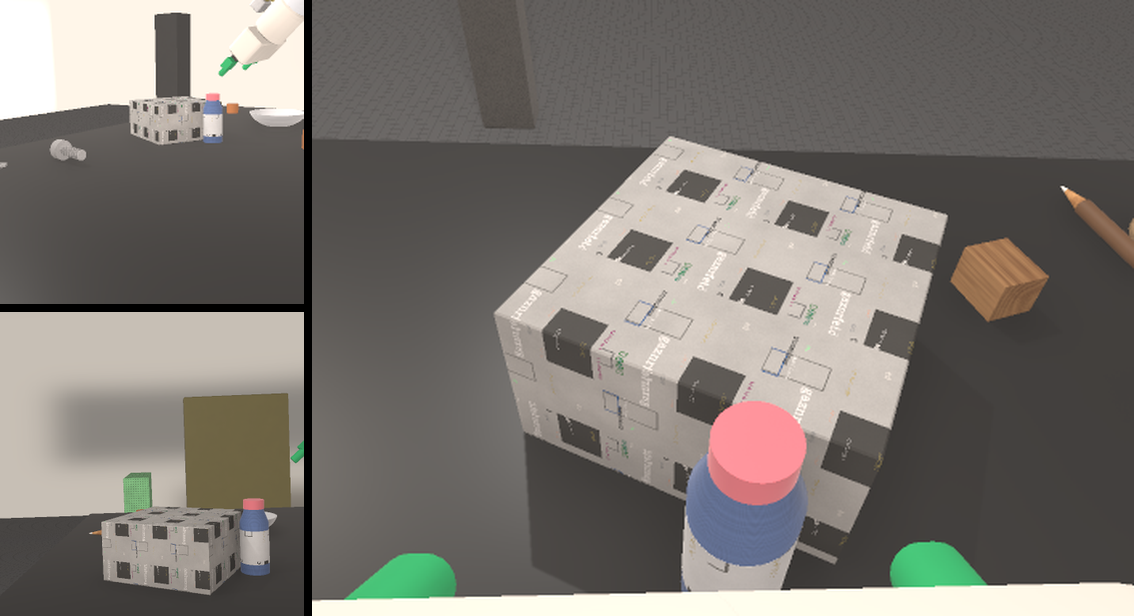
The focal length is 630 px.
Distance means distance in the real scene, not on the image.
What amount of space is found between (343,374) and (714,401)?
0.718 ft

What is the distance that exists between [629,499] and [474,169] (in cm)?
30.2

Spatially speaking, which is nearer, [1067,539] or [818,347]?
[818,347]

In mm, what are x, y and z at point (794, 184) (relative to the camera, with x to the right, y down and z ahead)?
(38, -67, 339)

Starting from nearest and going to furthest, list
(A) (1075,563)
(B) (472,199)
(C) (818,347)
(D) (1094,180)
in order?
(C) (818,347) → (A) (1075,563) → (B) (472,199) → (D) (1094,180)

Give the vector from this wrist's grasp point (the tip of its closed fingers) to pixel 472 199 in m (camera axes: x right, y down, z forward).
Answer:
(-0.169, -0.125, 0.334)

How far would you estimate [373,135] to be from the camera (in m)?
1.604

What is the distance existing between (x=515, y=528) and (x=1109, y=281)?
0.408m

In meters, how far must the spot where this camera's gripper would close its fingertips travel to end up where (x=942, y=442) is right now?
0.250

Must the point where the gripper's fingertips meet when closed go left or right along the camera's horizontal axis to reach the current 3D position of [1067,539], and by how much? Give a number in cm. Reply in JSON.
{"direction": "right", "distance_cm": 17.0}

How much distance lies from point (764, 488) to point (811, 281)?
0.392ft

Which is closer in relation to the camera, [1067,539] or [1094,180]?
[1067,539]

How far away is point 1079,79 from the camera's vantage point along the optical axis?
2.188 meters

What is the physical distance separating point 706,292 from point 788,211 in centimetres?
7.6

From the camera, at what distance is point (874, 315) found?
0.271 m

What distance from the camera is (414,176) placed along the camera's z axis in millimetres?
464

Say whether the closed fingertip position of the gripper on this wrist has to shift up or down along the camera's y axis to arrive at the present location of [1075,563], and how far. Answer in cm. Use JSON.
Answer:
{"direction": "down", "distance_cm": 6.8}

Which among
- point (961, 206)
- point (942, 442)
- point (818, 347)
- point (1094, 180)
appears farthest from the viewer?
point (1094, 180)

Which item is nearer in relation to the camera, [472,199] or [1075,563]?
[1075,563]

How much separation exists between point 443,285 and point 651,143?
4.460 feet

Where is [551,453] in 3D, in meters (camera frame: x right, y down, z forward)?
(-0.083, 0.071, 0.308)

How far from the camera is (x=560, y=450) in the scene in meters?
0.310

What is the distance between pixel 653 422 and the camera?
0.859 feet

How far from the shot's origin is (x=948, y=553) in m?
0.109

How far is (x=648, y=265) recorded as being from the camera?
283 millimetres

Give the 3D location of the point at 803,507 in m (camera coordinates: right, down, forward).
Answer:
(0.027, 0.067, 0.213)

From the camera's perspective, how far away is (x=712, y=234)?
30.2 centimetres
